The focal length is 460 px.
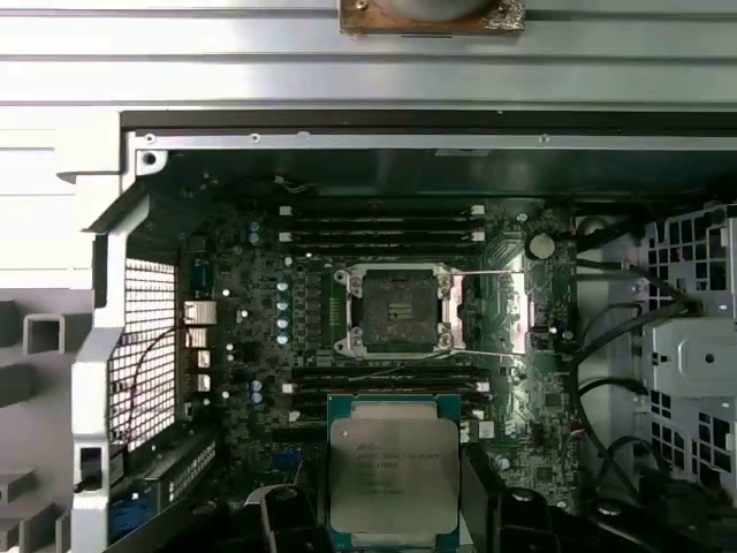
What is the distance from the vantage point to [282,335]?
353 mm

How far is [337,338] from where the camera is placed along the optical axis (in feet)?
1.186

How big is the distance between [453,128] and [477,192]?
0.151m

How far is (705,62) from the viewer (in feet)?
1.280

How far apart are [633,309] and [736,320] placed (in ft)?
0.310

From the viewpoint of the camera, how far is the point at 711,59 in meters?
0.390

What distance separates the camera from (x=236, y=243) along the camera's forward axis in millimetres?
363

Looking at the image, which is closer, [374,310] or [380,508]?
[380,508]

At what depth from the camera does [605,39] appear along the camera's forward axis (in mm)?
391

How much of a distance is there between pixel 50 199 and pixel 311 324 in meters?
0.248

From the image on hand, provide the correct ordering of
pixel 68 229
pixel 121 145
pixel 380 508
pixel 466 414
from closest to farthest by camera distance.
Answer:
pixel 380 508
pixel 121 145
pixel 466 414
pixel 68 229

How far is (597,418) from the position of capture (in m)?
0.377

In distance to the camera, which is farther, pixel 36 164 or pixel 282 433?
pixel 36 164

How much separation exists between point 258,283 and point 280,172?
0.099 meters

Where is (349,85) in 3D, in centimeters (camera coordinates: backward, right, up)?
(-39.0, -1.4, 16.7)

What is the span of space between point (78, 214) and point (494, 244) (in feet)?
0.929

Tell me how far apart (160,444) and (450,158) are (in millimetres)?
256

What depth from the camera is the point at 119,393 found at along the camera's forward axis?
0.768ft

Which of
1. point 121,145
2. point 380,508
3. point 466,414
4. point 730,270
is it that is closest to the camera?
point 380,508

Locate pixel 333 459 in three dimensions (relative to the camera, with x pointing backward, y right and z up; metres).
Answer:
(-0.151, -0.011, -0.059)

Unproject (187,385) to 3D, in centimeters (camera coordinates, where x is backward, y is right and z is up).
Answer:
(-33.9, -13.3, -7.7)

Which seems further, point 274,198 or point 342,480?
point 274,198

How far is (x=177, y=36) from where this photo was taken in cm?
38.8
